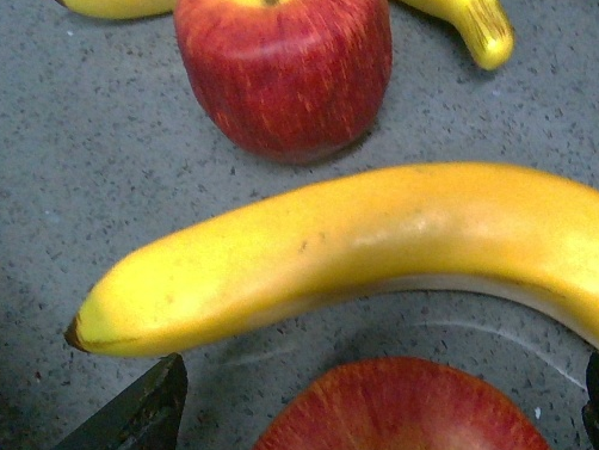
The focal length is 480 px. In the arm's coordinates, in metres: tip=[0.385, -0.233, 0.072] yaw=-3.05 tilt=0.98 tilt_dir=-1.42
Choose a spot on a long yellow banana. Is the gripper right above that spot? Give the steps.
Long yellow banana: at (406, 248)
Spot straight below the gripper: (376, 361)
Gap right in the picture ≈ 0.008 m
Gap up in the picture ≈ 0.035 m
Picture right, in the arm's axes = (cos(yaw), sin(yaw)) = (cos(-3.05), sin(-3.05)) = (-0.996, -0.091)
Picture up, in the arm's axes = (-sin(yaw), cos(yaw)) = (0.091, -0.996)
Move = gap right × picture right + gap up × picture up = 0.008 × (-0.996, -0.091) + 0.035 × (0.091, -0.996) = (-0.005, -0.036) m
Goal = tip + move = (0.385, -0.233) + (-0.005, -0.036) = (0.380, -0.269) m
Distance to move = √((-0.005)² + (-0.036)²) = 0.036 m
Lined up (within 0.02 m)? 0.036 ≥ 0.02, so no
